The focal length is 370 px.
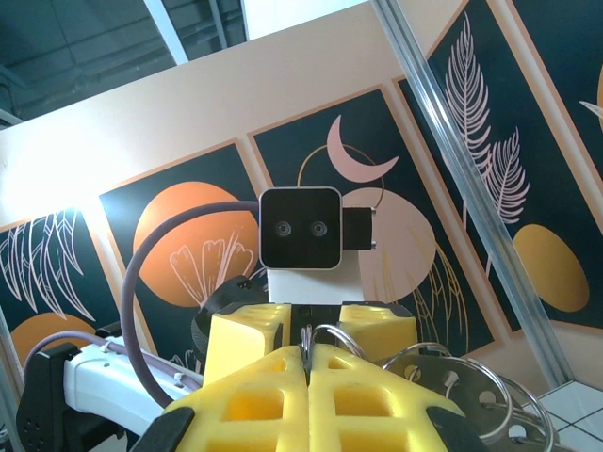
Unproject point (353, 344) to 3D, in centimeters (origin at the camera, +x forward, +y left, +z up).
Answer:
(10.0, -1.4, -3.1)

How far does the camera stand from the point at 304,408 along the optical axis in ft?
0.205

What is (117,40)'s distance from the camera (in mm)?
2632

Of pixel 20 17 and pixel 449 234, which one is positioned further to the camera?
pixel 20 17

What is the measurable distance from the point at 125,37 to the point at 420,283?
2.812 meters

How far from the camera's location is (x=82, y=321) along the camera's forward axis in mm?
748

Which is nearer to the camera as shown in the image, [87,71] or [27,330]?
[27,330]

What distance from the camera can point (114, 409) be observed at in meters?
0.316

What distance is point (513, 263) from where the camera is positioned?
2.563 ft

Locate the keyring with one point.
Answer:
(329, 337)

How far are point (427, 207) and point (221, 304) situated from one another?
0.655 m

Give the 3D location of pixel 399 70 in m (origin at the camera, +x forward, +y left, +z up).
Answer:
(0.840, -0.224, 0.363)

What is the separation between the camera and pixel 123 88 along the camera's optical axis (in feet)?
2.595

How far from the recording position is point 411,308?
78.9 cm

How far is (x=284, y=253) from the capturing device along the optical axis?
0.192 m

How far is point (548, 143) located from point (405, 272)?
35.4 centimetres

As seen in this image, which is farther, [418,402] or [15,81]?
[15,81]

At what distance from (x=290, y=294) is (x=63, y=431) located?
29.6 centimetres
